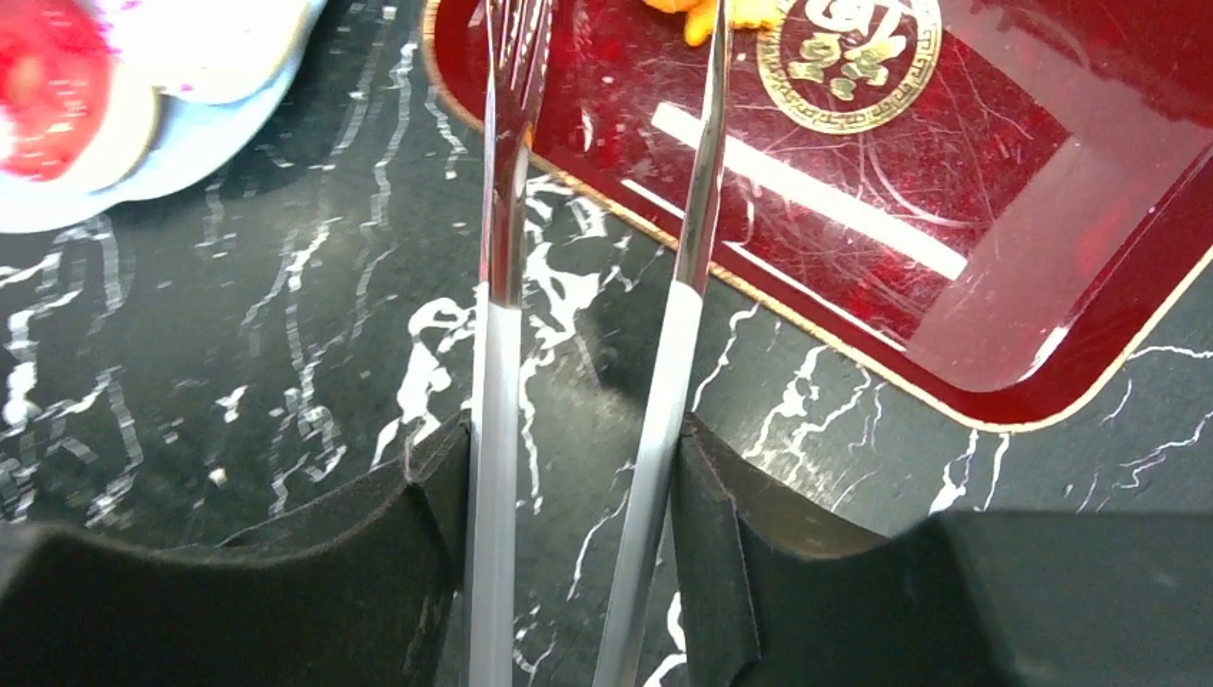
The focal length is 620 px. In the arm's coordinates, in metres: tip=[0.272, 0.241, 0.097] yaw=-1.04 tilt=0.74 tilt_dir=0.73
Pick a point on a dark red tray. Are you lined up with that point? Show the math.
Dark red tray: pixel (966, 221)
Where the gripper would land if lowered straight down: (622, 364)
Error right in the picture ≈ 0.113 m
Error up in the picture ≈ 0.051 m
Picture right, in the arm's axes = (cos(yaw), sin(yaw)) = (cos(-1.04), sin(-1.04)) = (0.506, -0.862)
Picture up, in the arm's axes = (-sin(yaw), cos(yaw)) = (0.862, 0.506)
Move = error right × picture right + error up × picture up = 0.113 × (0.506, -0.862) + 0.051 × (0.862, 0.506) = (0.101, -0.072) m
New position = tip + move = (0.272, 0.241) + (0.101, -0.072) = (0.373, 0.169) m
Length of the move = √(0.101² + (-0.072)²) = 0.124 m
Lined up (within 0.02 m)? 0.124 ≥ 0.02, so no
